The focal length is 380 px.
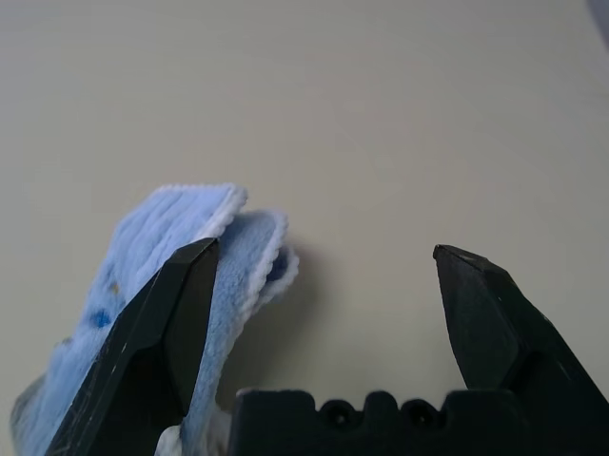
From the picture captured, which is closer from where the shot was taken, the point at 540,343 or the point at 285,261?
the point at 540,343

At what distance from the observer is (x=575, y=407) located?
6.6 cm

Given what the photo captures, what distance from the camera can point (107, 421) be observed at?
0.062 m

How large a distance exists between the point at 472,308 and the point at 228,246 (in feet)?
0.352

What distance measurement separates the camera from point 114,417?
0.209ft

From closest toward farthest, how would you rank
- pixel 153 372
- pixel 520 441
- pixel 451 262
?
pixel 520 441 < pixel 153 372 < pixel 451 262

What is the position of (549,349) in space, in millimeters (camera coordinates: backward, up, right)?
(-74, -24, 50)

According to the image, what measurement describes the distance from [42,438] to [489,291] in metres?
0.185

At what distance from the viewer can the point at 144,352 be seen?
73 millimetres

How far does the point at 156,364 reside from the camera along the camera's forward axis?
0.249 ft

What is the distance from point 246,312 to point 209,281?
0.054m

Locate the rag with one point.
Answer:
(143,238)

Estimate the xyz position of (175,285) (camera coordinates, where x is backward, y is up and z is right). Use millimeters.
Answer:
(-90, -14, -30)

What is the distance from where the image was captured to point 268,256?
0.171 meters

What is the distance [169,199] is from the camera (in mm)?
196

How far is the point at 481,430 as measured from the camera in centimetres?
5.7

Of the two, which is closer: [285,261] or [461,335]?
[461,335]
